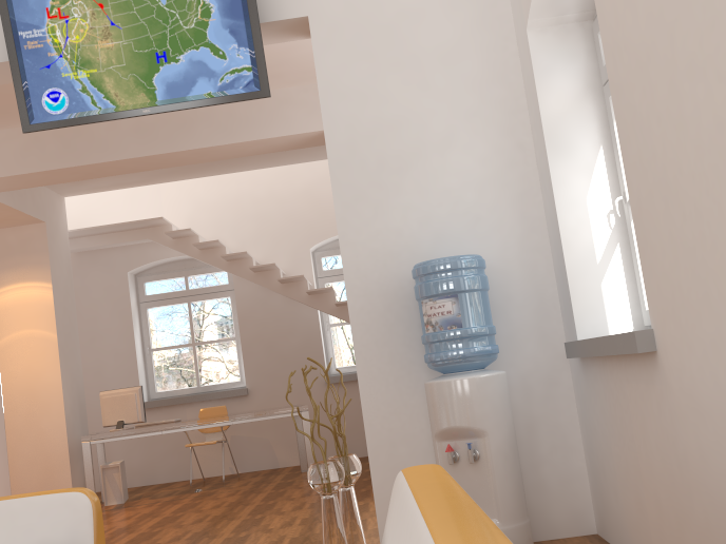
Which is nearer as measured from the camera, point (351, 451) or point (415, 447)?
point (415, 447)

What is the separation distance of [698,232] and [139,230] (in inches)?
351

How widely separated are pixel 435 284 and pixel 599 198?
955 mm

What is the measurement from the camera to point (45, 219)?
9.71 metres

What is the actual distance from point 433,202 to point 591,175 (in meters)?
0.84

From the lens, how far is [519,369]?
16.3 feet

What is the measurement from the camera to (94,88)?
16.7ft

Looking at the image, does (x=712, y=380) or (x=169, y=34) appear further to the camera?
(x=169, y=34)

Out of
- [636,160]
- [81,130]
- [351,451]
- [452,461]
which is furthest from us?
[351,451]

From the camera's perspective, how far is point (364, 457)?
11236 mm

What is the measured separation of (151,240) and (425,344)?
702 cm

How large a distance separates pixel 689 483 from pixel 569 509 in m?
1.77

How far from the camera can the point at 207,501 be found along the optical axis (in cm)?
874

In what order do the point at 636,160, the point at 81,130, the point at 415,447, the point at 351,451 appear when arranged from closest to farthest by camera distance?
the point at 636,160 → the point at 415,447 → the point at 81,130 → the point at 351,451

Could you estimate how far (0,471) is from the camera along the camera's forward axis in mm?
7745

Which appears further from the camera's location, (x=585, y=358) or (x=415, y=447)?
(x=415, y=447)

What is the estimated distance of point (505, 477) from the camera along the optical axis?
4.50 metres

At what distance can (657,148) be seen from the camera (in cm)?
304

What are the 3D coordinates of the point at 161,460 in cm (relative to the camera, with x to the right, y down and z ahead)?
(-244, 229, 1131)

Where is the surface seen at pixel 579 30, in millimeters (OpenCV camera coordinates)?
(1118, -1250, 4860)

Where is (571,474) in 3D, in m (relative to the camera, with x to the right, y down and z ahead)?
(1.09, 1.06, 4.92)

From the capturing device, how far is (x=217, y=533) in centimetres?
661

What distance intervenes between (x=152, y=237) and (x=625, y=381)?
7940 mm
